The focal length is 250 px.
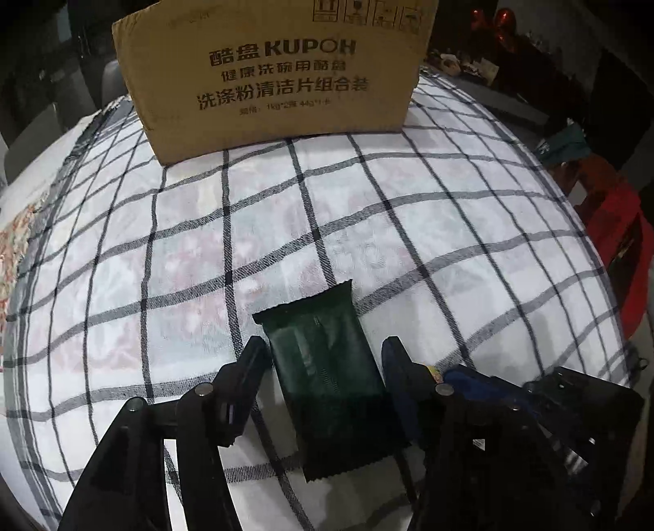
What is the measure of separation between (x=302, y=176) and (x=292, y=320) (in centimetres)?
11.2

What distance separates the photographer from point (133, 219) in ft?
0.514

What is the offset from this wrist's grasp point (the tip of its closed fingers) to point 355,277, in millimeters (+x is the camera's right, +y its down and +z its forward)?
(19, -35, 14)

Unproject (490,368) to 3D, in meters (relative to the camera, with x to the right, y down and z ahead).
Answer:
(0.102, 0.055, 0.122)

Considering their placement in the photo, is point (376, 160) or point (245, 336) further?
point (376, 160)

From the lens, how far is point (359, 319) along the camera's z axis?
0.437ft

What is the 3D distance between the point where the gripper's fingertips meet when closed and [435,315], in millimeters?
67

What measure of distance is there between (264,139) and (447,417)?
22.6 cm

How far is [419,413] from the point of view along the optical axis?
7.0cm

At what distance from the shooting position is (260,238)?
6.00 inches

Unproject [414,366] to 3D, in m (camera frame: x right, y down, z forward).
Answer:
(0.036, 0.035, 0.091)

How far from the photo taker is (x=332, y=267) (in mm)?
146

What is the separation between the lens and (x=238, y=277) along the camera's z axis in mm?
140

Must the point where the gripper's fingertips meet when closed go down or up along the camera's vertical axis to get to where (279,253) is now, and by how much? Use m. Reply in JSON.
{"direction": "up", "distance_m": 0.050}

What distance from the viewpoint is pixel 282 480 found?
9.4 centimetres

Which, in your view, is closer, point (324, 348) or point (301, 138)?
point (324, 348)

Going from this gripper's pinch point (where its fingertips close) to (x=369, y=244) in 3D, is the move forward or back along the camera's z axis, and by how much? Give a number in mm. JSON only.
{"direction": "forward", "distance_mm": 24}

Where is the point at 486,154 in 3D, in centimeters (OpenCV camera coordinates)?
(18.8, -14.3, 22.0)

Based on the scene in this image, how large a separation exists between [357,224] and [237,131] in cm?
12.8

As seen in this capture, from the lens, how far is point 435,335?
0.430 ft

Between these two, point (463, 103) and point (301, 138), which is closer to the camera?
point (301, 138)

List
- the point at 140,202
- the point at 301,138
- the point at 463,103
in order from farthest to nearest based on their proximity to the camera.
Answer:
the point at 463,103 > the point at 301,138 > the point at 140,202

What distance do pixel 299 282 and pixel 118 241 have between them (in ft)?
0.496

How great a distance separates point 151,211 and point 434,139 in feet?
0.908

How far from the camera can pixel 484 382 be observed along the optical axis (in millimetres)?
96

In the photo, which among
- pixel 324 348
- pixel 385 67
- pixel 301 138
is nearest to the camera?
pixel 324 348

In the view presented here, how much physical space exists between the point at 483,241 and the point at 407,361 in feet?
0.417
